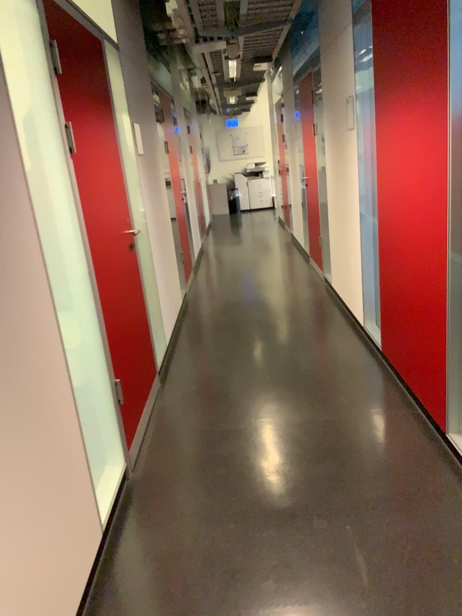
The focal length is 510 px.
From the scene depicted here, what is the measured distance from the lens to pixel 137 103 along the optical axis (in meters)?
3.61

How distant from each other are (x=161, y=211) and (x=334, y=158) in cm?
151

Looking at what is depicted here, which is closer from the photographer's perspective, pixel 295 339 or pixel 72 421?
pixel 72 421

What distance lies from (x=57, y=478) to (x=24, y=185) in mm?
895

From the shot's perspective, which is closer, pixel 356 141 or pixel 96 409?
pixel 96 409

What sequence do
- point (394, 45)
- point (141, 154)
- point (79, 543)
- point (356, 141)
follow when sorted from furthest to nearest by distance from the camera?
point (141, 154)
point (356, 141)
point (394, 45)
point (79, 543)

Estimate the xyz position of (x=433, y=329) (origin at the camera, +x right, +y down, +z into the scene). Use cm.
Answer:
(95, 13, 241)

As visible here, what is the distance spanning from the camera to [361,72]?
3246mm

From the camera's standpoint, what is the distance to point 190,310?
16.3 ft

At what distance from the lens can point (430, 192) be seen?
223 centimetres

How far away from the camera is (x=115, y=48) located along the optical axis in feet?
10.5

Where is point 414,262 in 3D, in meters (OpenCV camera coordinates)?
(0.90, -0.19, 2.53)

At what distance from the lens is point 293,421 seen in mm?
2812

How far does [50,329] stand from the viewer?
1.67m

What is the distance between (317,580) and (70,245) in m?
1.52

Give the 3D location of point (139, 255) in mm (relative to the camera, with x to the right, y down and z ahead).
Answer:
(-564, -288, 3207)

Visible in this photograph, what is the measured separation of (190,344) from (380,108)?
7.34 feet

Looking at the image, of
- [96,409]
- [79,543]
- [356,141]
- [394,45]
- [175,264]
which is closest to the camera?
[79,543]

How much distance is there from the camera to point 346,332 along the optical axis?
400 cm

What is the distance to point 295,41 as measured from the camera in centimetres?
460

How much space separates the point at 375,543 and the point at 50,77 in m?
2.17

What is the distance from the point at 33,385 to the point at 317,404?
1852 mm

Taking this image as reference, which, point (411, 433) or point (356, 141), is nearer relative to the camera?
point (411, 433)
